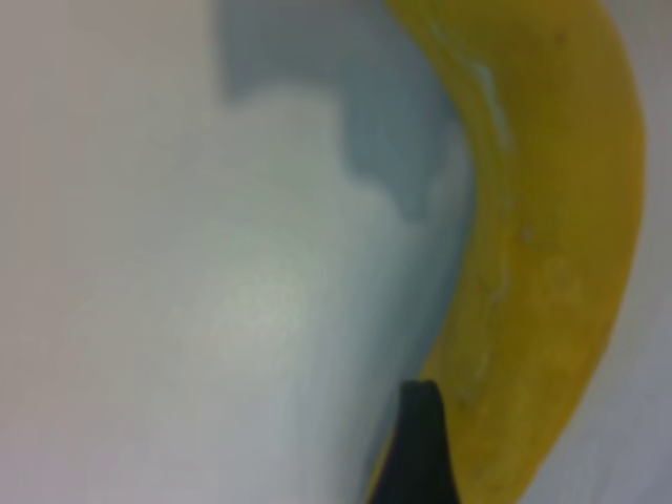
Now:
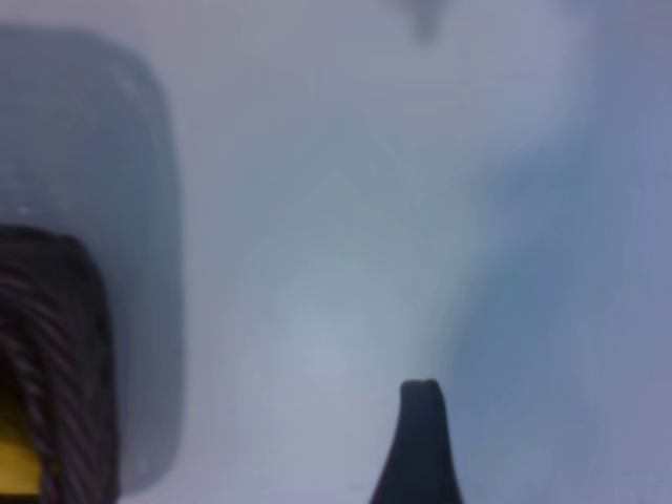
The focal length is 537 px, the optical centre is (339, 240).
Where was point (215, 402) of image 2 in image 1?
out of view
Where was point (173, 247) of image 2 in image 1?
out of view
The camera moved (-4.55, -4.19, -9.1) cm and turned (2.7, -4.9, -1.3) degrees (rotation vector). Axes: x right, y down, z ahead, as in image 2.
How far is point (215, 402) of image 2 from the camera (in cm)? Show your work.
In image 1: out of view, so can't triangulate
Depth ~ 24.8 cm
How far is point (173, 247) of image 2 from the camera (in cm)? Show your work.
In image 1: out of view, so can't triangulate
Depth ~ 23.4 cm
